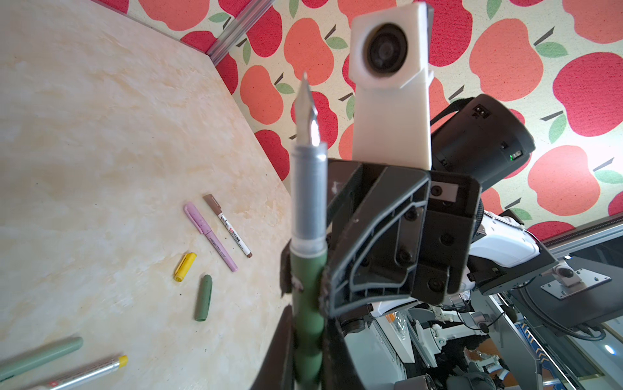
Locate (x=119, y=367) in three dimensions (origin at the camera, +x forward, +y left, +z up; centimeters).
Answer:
(21.4, 18.4, -16.2)

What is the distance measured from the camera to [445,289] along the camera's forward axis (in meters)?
0.116

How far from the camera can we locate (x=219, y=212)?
0.417 metres

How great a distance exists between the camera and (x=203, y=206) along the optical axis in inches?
15.85

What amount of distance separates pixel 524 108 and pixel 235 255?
78.5 centimetres

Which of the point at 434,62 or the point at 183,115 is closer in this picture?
the point at 183,115

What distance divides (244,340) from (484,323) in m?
0.857

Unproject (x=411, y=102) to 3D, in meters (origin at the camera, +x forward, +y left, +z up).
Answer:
(0.115, -0.055, 0.043)

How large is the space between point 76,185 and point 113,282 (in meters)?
0.116

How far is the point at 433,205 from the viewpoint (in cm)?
12.7

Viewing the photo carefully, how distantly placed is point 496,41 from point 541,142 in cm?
27.3

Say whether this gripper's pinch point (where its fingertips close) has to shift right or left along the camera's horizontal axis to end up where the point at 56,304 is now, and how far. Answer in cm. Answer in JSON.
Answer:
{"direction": "left", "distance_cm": 23.3}

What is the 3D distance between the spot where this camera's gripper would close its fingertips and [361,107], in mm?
107

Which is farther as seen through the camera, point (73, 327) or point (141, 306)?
point (141, 306)

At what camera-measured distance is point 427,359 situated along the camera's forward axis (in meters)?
1.135

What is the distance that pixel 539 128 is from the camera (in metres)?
0.568

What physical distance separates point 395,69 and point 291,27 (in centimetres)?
71.2

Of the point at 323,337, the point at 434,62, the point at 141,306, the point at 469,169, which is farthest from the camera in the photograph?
the point at 434,62

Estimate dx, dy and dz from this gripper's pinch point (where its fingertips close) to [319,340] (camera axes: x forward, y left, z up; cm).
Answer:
(-2.1, -0.5, 0.4)

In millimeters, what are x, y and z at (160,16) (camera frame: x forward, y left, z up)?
(549, 368, 410)

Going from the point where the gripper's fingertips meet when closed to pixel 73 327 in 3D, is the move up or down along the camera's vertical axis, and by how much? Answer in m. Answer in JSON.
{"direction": "down", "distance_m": 0.070}

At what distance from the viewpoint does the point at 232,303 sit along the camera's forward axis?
360 millimetres

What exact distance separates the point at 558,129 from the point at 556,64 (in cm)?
14.8

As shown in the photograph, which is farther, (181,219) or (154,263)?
(181,219)

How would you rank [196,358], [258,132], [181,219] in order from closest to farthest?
[196,358]
[181,219]
[258,132]

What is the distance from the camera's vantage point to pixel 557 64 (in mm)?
530

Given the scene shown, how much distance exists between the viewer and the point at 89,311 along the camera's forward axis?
218 mm
